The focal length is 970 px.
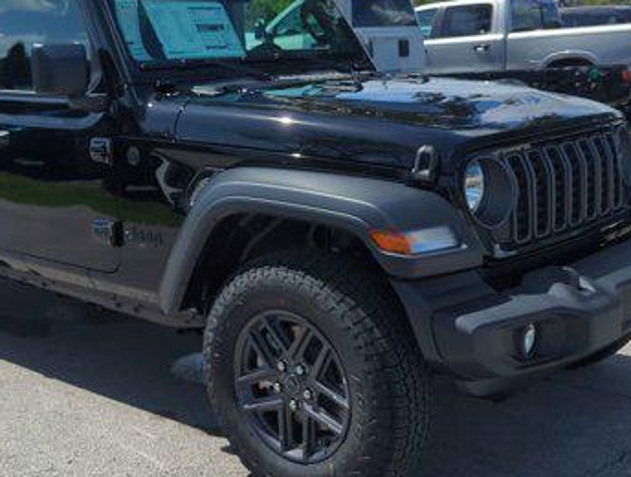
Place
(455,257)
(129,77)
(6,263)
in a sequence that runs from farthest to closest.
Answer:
(6,263) > (129,77) > (455,257)

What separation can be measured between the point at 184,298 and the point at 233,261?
24cm

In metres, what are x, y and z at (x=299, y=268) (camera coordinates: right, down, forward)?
(-0.05, 0.10, 3.28)

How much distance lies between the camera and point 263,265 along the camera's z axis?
3397 mm

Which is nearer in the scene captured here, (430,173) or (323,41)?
(430,173)

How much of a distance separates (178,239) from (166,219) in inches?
8.1

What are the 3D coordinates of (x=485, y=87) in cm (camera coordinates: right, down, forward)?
(73, -66, 429)

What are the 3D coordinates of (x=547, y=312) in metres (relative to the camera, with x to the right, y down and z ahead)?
(0.71, 0.23, 3.10)

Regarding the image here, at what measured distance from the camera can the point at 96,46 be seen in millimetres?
3912

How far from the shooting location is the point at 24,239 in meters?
4.36

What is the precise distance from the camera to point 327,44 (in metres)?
4.78

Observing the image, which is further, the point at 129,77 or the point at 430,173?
the point at 129,77

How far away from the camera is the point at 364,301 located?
10.3 ft

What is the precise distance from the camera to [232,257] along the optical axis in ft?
12.2

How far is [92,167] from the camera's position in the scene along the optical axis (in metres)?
3.93

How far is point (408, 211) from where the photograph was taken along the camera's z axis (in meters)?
3.02

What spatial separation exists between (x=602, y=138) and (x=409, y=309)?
1377 millimetres

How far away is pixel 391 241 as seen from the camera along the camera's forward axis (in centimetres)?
299

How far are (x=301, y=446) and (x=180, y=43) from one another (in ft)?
5.87

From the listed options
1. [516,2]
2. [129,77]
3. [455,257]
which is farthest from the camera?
[516,2]

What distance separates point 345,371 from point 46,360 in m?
2.28

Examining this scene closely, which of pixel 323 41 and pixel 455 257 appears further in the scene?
pixel 323 41

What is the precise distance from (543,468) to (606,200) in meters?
1.05
